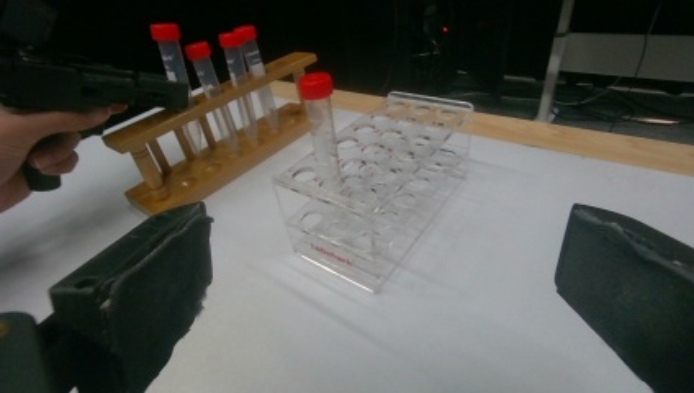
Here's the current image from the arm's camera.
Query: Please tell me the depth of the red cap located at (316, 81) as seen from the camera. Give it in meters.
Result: The range from the camera to the red cap located at (316, 81) is 0.217 meters.
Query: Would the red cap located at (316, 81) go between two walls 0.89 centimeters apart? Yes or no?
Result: No.
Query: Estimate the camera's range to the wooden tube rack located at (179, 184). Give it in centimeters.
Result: The depth of the wooden tube rack located at (179, 184) is 35.7 centimeters.
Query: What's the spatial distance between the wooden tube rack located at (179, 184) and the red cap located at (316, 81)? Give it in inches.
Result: Between the wooden tube rack located at (179, 184) and the red cap located at (316, 81), the distance is 8.4 inches.
